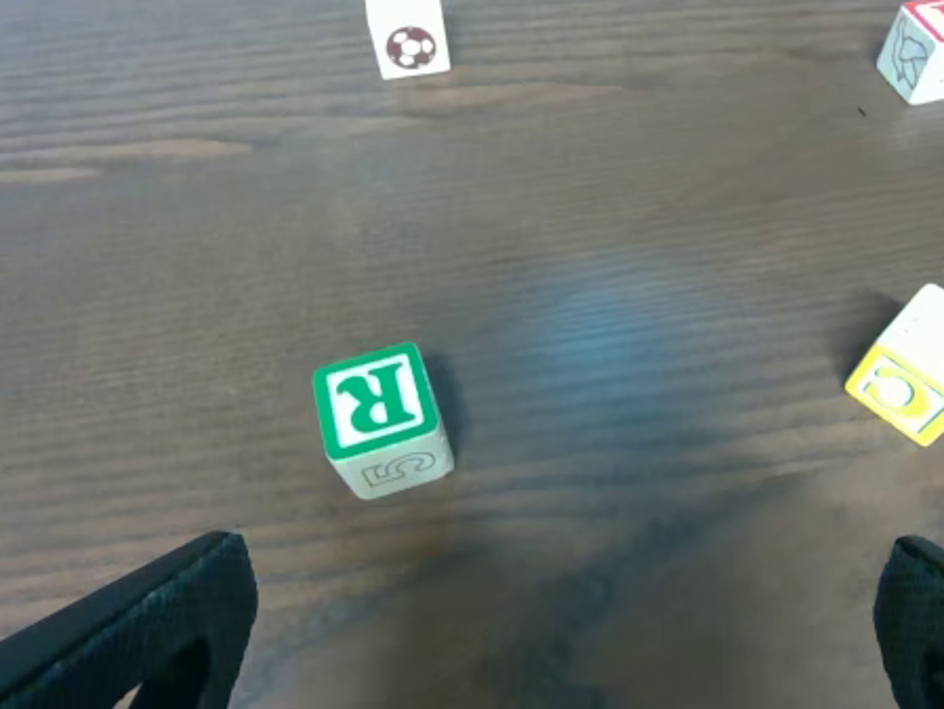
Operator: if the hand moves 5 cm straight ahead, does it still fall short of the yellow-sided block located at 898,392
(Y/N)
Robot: Y
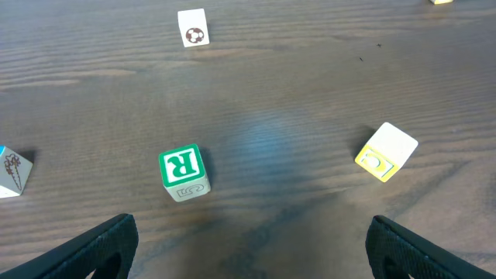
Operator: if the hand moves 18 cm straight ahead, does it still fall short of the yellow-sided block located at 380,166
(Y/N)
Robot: N
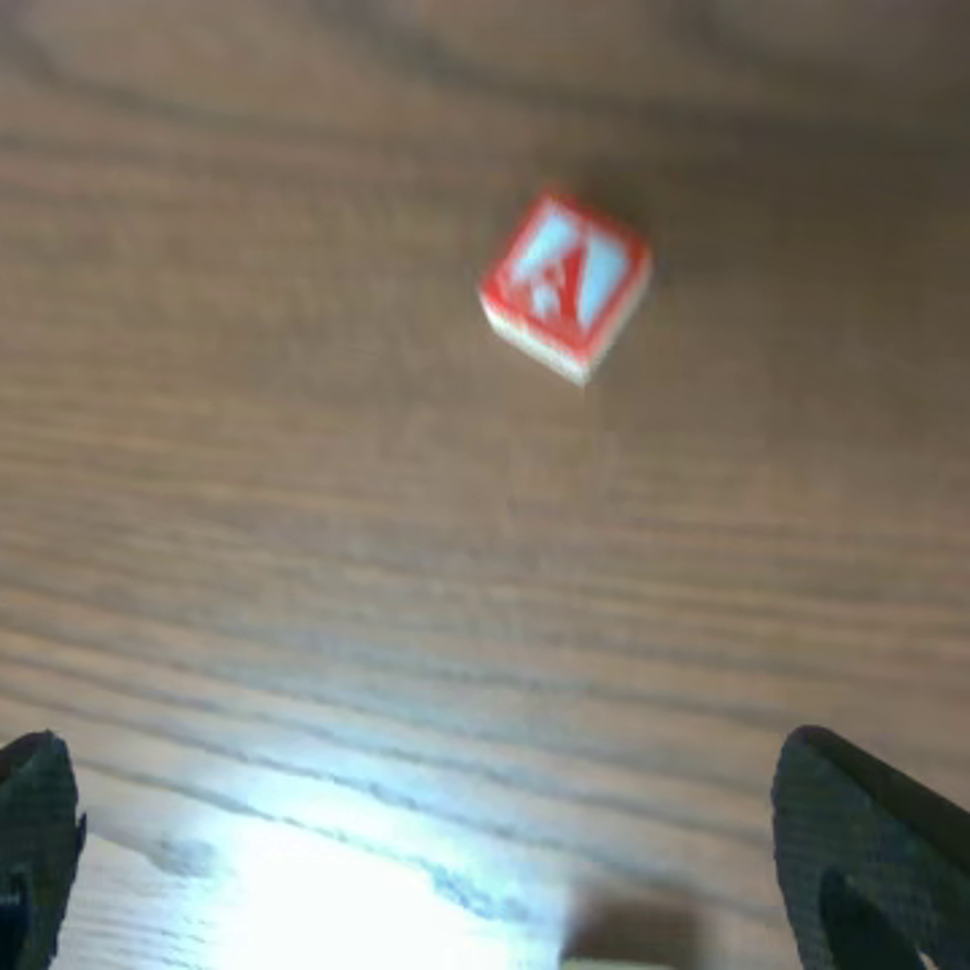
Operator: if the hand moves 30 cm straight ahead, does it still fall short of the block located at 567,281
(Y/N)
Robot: N
